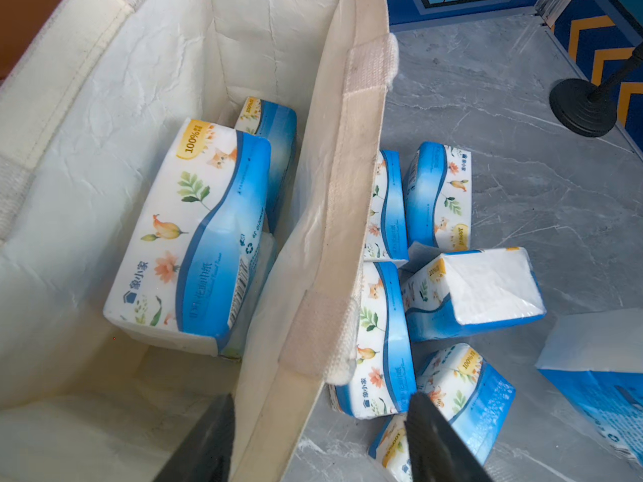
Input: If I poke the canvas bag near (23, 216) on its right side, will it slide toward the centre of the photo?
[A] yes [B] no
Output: B
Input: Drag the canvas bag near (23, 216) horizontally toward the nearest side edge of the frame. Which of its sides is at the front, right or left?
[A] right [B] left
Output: B
